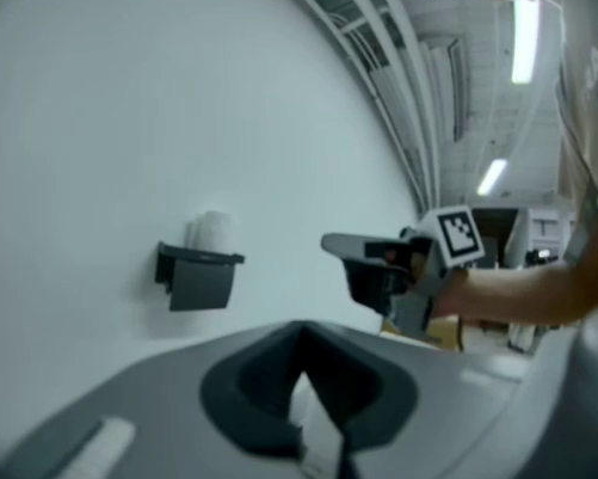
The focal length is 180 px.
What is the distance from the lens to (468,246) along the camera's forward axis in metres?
0.155

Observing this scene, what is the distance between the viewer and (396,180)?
1.969 meters

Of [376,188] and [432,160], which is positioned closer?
[376,188]

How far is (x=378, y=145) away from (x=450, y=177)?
244.2cm

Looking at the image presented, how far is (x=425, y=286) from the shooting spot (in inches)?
6.43

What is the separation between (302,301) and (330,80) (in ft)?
3.854

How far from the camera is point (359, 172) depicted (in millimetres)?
1102

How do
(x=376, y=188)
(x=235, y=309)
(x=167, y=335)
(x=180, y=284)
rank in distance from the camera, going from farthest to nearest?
(x=376, y=188), (x=235, y=309), (x=167, y=335), (x=180, y=284)

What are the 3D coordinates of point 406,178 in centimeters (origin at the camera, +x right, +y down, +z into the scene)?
(174.1, -97.7, 256.3)

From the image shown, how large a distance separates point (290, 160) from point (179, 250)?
492mm

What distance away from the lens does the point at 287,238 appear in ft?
2.106

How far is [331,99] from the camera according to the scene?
82.0 centimetres

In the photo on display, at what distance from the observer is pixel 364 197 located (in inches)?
46.37

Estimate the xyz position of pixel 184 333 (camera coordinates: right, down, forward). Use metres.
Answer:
(-0.290, 0.242, 0.387)

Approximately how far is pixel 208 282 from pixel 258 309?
26.5 cm

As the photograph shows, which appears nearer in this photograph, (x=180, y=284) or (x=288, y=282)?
(x=180, y=284)

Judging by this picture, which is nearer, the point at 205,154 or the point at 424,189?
the point at 205,154

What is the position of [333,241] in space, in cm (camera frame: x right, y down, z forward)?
(3.9, 0.3, 20.2)

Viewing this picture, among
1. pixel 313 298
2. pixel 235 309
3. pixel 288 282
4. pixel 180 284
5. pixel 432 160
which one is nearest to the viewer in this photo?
pixel 180 284

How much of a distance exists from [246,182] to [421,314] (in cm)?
50.8

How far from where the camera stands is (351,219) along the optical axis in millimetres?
1032

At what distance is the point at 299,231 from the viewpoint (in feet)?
2.259

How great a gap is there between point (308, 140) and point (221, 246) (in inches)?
22.87
